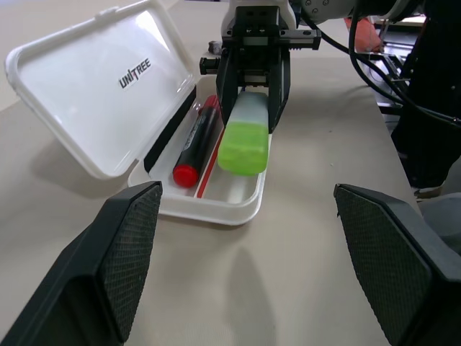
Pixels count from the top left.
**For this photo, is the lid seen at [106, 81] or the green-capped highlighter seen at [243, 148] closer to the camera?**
green-capped highlighter

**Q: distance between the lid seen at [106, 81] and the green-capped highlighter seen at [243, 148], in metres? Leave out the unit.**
0.105

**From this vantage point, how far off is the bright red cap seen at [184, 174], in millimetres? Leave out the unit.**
203

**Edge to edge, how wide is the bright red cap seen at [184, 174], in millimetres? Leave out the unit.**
18

